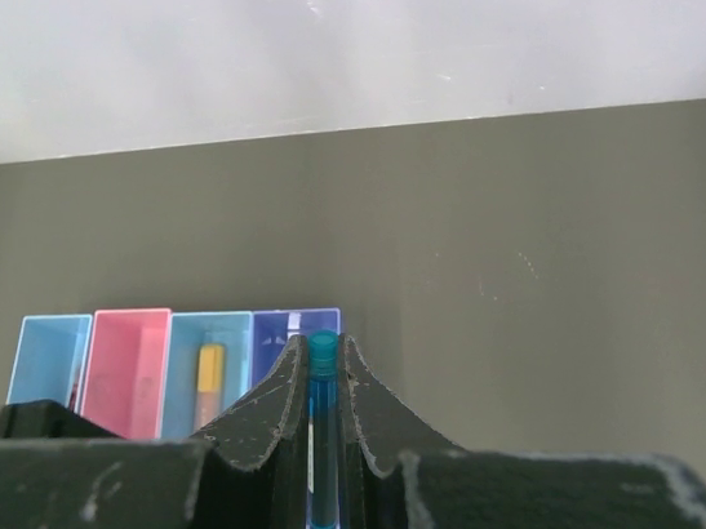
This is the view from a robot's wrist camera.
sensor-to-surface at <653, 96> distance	19.8 inches
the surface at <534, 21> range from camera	16.3 inches
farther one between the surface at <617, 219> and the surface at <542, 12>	the surface at <617, 219>
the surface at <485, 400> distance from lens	17.4 inches
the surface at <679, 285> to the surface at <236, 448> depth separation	15.1 inches
